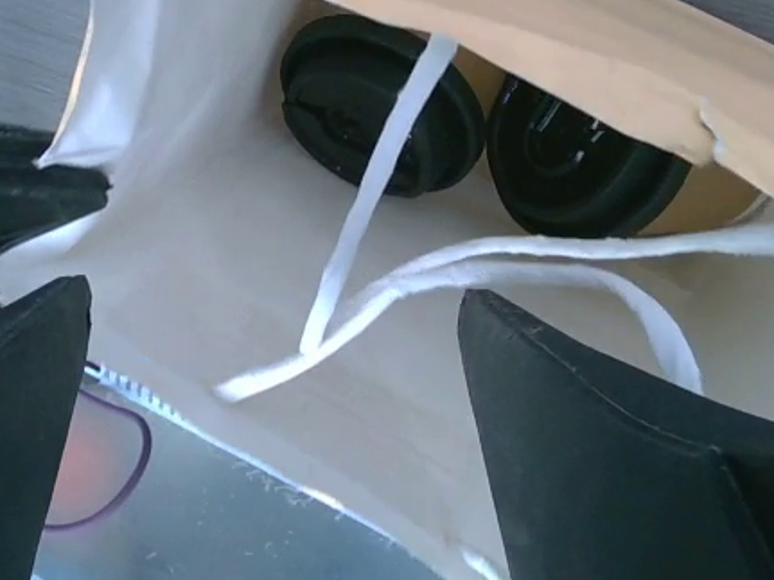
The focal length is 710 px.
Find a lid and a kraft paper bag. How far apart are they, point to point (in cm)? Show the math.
Lid: pixel (571, 176), depth ~ 26.3 cm
Kraft paper bag: pixel (203, 257), depth ~ 23.3 cm
Difference in the image plane ~ 13.7 cm
Depth difference = 26.3 - 23.3 = 3.0 cm
Total distance = sqrt(difference in the image plane**2 + depth difference**2) = sqrt(13.7**2 + 3.0**2) = 14.0 cm
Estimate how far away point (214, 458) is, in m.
0.59
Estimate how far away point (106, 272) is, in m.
0.21
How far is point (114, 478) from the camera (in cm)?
66.1
